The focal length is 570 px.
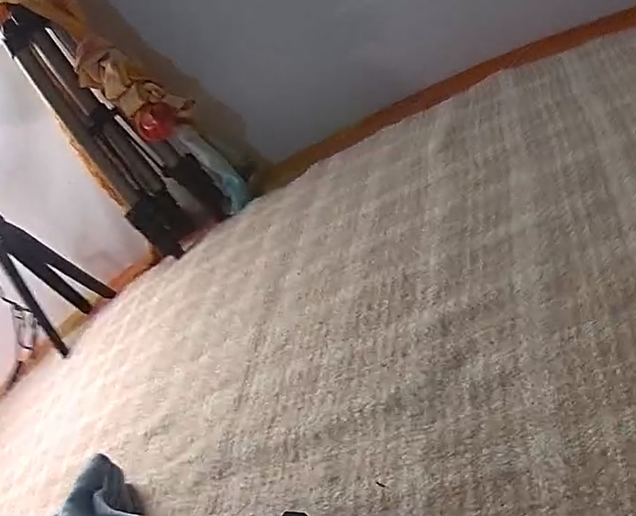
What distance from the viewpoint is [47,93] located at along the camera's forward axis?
0.47 m

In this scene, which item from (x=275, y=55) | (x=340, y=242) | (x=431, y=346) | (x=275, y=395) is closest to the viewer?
(x=431, y=346)

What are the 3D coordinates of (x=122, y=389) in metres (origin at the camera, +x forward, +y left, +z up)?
(0.418, 0.157, -0.094)

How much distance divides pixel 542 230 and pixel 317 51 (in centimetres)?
32.1

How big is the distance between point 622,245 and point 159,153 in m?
0.43

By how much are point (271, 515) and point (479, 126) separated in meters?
0.25

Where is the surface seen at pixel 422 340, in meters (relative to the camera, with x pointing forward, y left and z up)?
(0.232, -0.044, -0.034)

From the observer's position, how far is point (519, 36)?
1.401ft

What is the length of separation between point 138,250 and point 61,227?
113mm

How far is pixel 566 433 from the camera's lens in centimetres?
15.6

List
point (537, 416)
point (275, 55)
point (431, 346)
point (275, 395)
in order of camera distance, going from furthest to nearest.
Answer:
point (275, 55) → point (275, 395) → point (431, 346) → point (537, 416)

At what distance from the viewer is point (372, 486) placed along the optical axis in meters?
0.20

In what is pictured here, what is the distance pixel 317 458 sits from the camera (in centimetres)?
22.4

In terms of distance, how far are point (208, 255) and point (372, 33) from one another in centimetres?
22.9

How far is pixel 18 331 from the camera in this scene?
75.2cm

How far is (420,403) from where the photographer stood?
20.7 centimetres

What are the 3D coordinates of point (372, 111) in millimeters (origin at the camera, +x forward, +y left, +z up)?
(503, -43, 133)

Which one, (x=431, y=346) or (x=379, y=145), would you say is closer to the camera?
(x=431, y=346)

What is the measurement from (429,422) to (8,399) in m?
0.76

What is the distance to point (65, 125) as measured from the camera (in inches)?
19.23

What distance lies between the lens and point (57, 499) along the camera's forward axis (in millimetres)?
397

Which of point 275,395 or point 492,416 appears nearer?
point 492,416

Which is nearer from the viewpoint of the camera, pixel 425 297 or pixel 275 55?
pixel 425 297
